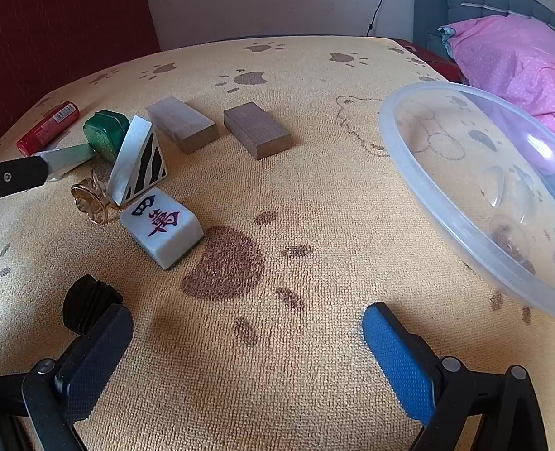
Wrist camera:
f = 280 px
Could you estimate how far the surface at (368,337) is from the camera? 105 mm
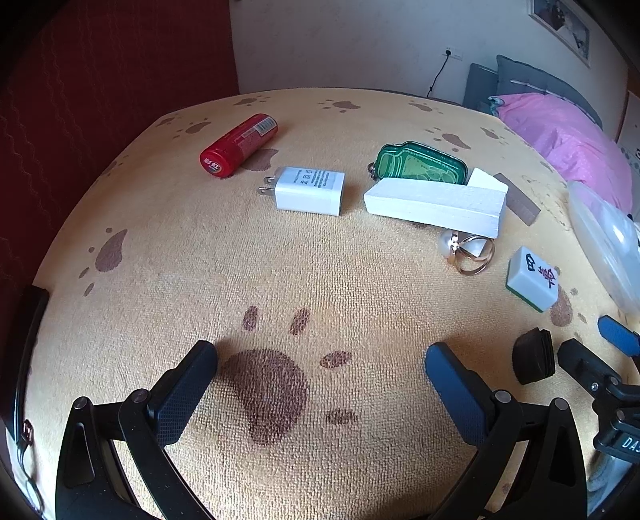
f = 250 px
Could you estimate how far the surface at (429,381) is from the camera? 102 mm
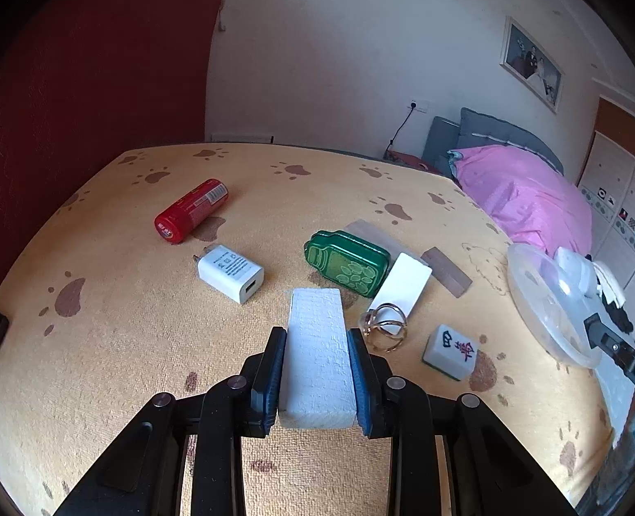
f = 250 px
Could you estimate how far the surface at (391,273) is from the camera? 193 mm
